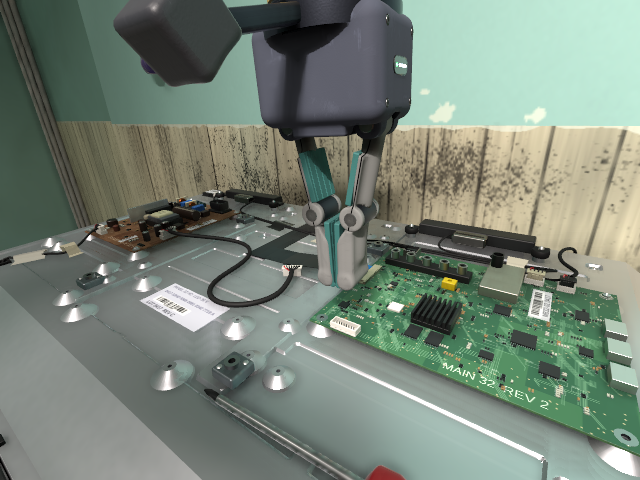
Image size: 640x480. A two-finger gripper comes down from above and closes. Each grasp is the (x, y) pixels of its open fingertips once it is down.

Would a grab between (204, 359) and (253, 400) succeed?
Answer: Yes

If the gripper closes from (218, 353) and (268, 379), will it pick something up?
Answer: Yes

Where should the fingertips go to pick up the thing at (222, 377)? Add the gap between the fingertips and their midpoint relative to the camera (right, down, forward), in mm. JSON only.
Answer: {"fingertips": [[221, 353], [264, 382]], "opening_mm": 43, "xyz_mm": [-51, 83, 214]}

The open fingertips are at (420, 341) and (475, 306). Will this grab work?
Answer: Yes

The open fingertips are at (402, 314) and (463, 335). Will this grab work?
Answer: Yes

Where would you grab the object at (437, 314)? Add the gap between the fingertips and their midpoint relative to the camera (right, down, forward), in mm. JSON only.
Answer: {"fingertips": [[403, 305], [473, 327]], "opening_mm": 51, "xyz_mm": [85, 56, 240]}

